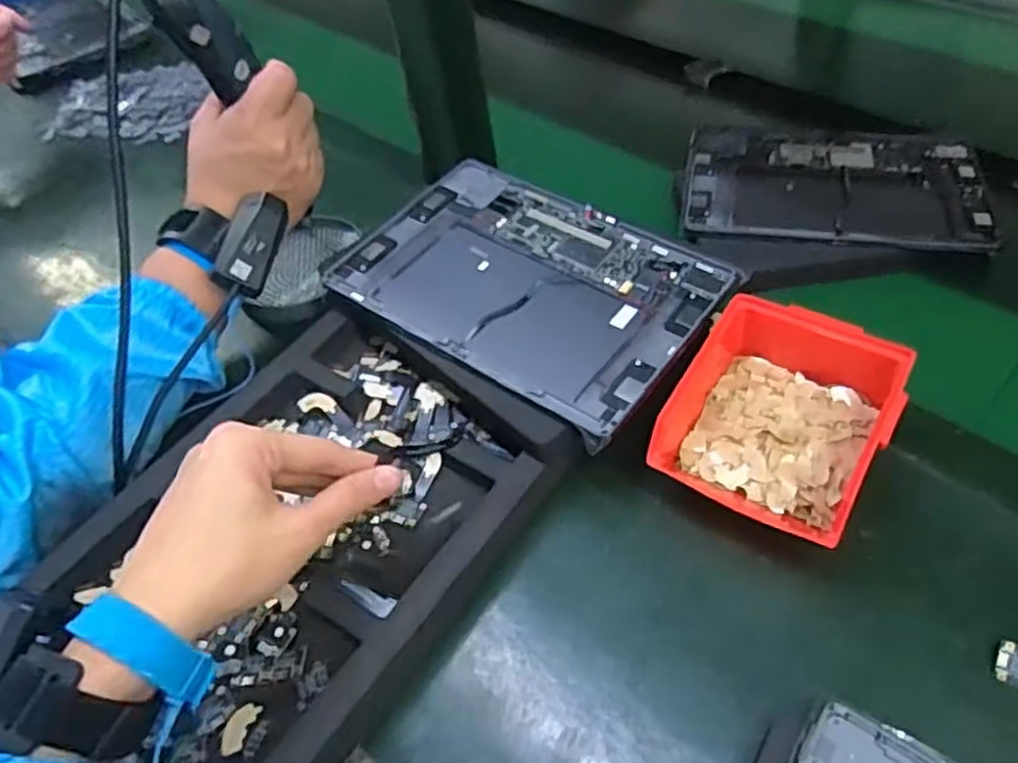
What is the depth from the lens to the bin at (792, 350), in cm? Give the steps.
Opposite edges: (691, 359), (886, 447)
True span parallel to the image plane ≈ 13.8 cm
Apparent span = sqrt((886 - 691)^2 + (447 - 359)^2) = 214 px
Focal length ≈ 730 px
Distance = focal length * true span / apparent span = 730 * 13.8 / 214 = 47.1 cm
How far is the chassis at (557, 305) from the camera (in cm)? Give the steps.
Opposite edges: (407, 204), (670, 367)
True span parallel to the image plane ≈ 22.6 cm
Apparent span = sqrt((670 - 407)^2 + (367 - 204)^2) = 309 px
Distance = focal length * true span / apparent span = 730 * 22.6 / 309 = 53.4 cm
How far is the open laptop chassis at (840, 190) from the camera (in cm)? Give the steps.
Opposite edges: (683, 176), (989, 198)
True span parallel to the image plane ≈ 27.8 cm
Apparent span = sqrt((989 - 683)^2 + (198 - 176)^2) = 307 px
Distance = focal length * true span / apparent span = 730 * 27.8 / 307 = 66.1 cm
